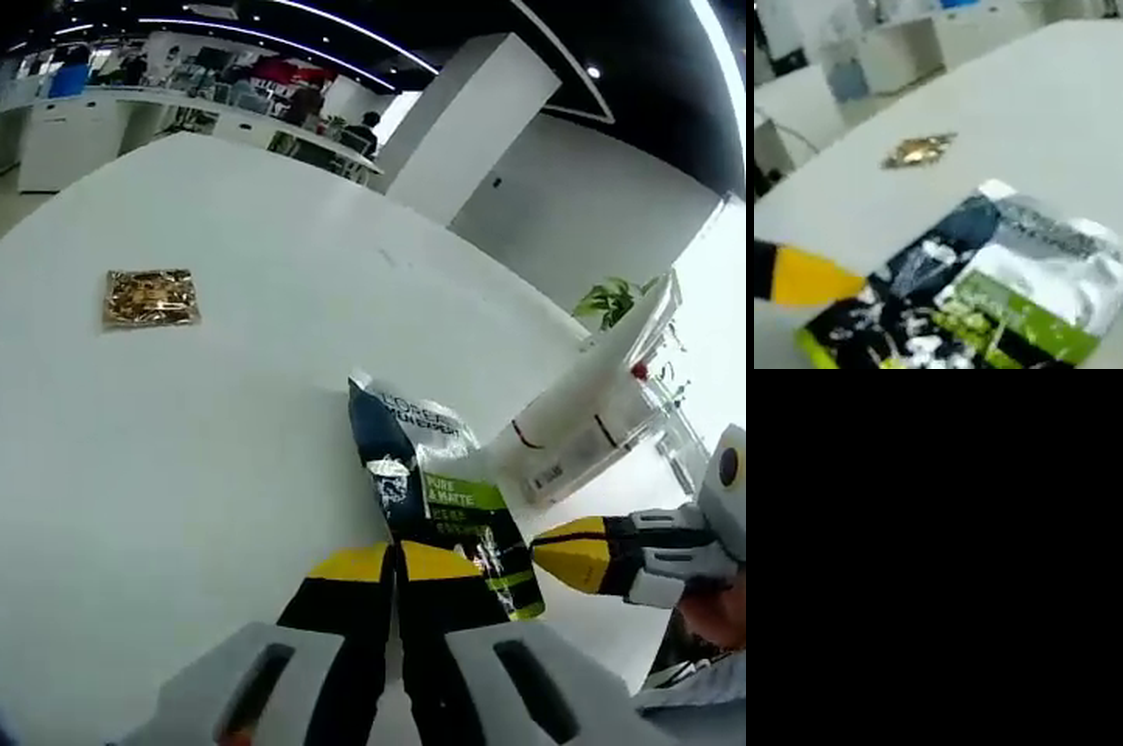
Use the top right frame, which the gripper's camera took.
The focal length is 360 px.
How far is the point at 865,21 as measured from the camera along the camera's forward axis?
3727mm

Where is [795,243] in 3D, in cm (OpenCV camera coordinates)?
(-12.6, 4.6, 29.5)

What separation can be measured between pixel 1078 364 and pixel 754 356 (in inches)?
7.91

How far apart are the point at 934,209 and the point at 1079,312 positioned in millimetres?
143

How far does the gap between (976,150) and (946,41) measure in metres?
2.849

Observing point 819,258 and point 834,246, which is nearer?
point 819,258

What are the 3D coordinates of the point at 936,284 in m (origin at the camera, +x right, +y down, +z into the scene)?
(-0.002, 0.051, 0.179)

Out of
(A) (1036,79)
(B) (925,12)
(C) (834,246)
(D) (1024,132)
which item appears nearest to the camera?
(C) (834,246)

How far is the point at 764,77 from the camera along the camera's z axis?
4.281 m

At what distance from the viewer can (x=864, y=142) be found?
1.459 ft

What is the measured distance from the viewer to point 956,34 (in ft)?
9.226

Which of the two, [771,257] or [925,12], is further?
[925,12]

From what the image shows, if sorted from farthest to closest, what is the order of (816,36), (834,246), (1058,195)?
1. (816,36)
2. (834,246)
3. (1058,195)

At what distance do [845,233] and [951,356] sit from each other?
160mm

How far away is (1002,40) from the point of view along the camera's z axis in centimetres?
259.3

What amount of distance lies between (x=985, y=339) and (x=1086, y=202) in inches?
4.61

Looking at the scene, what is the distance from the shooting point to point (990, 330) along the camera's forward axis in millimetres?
150

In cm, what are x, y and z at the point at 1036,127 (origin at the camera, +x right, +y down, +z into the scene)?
(9.1, -5.6, 33.2)

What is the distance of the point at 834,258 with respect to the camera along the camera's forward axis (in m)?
0.255

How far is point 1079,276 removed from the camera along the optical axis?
6.26 inches

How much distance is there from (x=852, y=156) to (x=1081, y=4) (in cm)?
344.7

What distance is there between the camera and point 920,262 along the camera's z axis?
7.69 inches

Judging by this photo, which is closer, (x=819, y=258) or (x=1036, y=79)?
(x=819, y=258)
